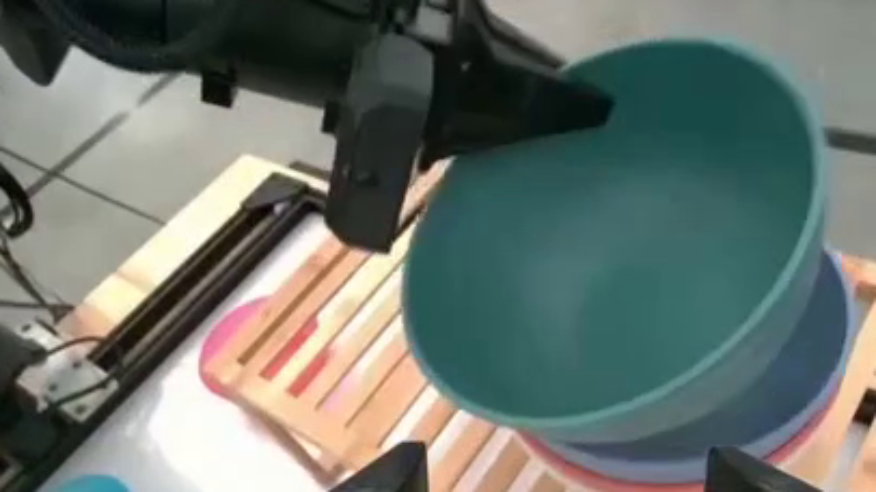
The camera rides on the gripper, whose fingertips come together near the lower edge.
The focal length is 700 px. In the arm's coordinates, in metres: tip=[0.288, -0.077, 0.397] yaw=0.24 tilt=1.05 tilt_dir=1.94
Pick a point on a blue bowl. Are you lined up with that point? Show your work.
Blue bowl: at (803, 361)
Spot straight below the gripper: below the image
Offset right in the image ~ 0.075 m
Offset up in the image ~ 0.109 m
Image right, in the arm's axes = (cos(yaw), sin(yaw)) = (cos(0.24), sin(0.24)) = (0.971, 0.238)
Image up, in the arm's axes = (-sin(yaw), cos(yaw)) = (-0.238, 0.971)
Move = offset right * image right + offset up * image up = 0.075 * (0.971, 0.238) + 0.109 * (-0.238, 0.971) = (0.047, 0.124) m
Goal = tip + move = (0.288, -0.077) + (0.047, 0.124) = (0.335, 0.047) m
Length of the move = sqrt(0.047**2 + 0.124**2) = 0.133 m
Lined up (within 0.02 m)? 0.133 >= 0.02, so no
